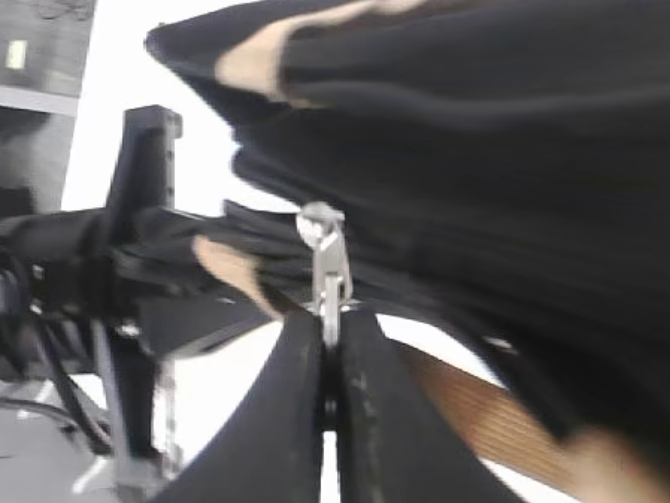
Operator: How far is the surface at 133,370 from me, looking through this camera (centimetres)? Answer in a sentence.
Robot: In this image, the depth of the surface at 133,370 is roughly 28.9 cm.
Operator: Pick the nearer of the surface at 317,399 and the surface at 129,18. Answer in a sentence.
Robot: Comparing how far the surface at 317,399 and the surface at 129,18 are from the camera, the nearer is the surface at 317,399.
Operator: Which one's further back, the surface at 84,236 or the surface at 291,412? Answer in a sentence.
Robot: Measured from the camera, the farther of the surface at 84,236 and the surface at 291,412 is the surface at 84,236.
Operator: Work out how far the surface at 305,323 is from the camera's viewpoint. I need it in centimetres. Answer in a sentence.
Robot: The surface at 305,323 has a depth from the camera of 11.2 cm.
Operator: How far does the camera sit from the surface at 58,367 (centimetres)? Tell me briefly.
Robot: The depth of the surface at 58,367 is 29.6 cm.
